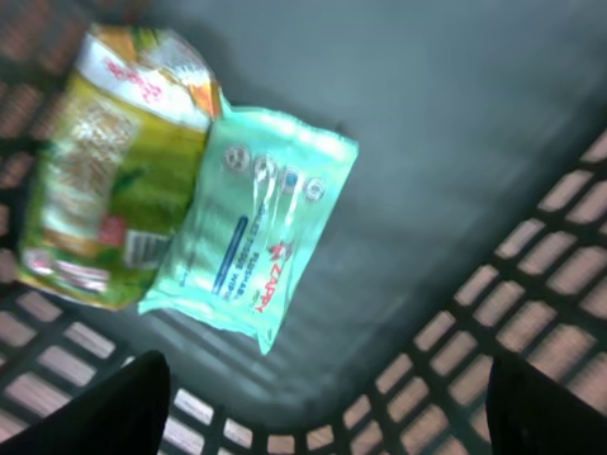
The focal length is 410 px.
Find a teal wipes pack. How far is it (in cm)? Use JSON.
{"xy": [252, 216], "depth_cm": 22.2}
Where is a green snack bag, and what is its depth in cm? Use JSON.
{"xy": [105, 164], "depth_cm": 19.9}
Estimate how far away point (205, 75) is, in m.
0.208
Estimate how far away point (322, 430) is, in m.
0.266
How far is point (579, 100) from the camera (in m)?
0.246
